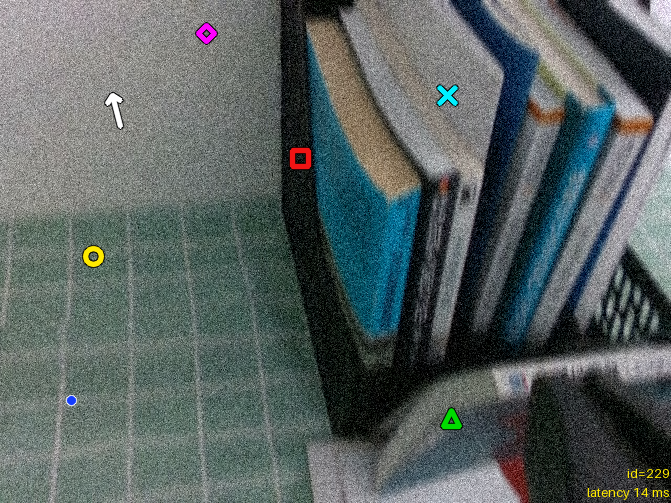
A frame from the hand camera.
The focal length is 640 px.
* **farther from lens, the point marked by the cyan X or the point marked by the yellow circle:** The point marked by the yellow circle
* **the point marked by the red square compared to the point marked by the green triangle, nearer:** The point marked by the green triangle
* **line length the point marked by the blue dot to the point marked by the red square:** 25.2 cm
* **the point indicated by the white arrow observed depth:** 53.7 cm
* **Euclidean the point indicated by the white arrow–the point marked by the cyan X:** 31.5 cm
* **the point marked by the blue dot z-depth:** 47.8 cm
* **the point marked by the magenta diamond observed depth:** 51.9 cm
